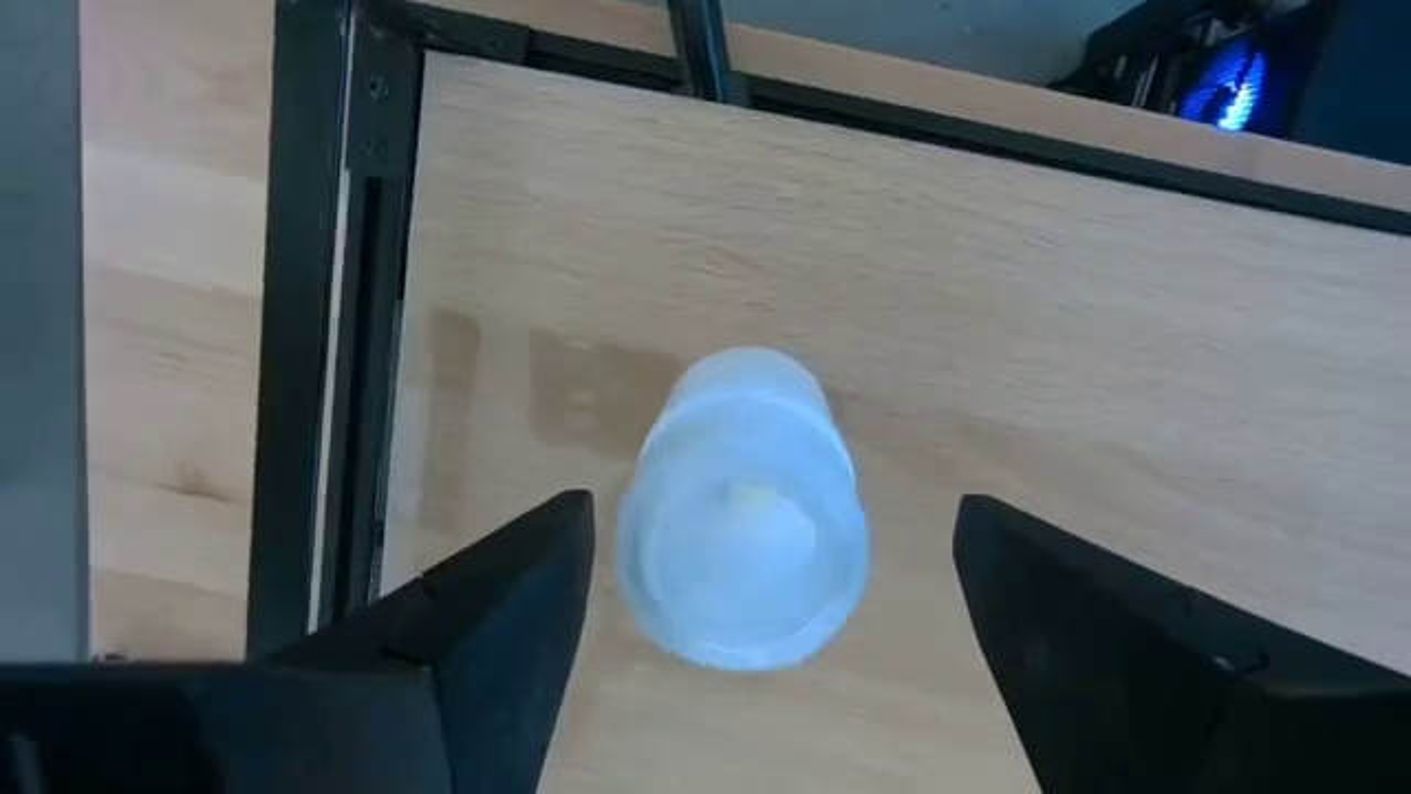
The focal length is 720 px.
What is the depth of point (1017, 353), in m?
0.134
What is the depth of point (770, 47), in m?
0.271
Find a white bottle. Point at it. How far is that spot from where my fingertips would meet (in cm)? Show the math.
Where the fingertips would meet: at (778, 528), depth ≈ 11.0 cm
White bottle: at (741, 521), depth ≈ 8.5 cm
Forward = object depth − fingertip depth = 8.5 − 11.0 = -2.5 cm
Right of the fingertips ≈ -0.7 cm
Down from the fingertips ≈ -0.5 cm
Straight-line distance = √(forward² + right² + down²) = √((-2.5)² + (-0.7)² + (-0.5)²) = 2.6 cm
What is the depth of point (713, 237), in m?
0.133
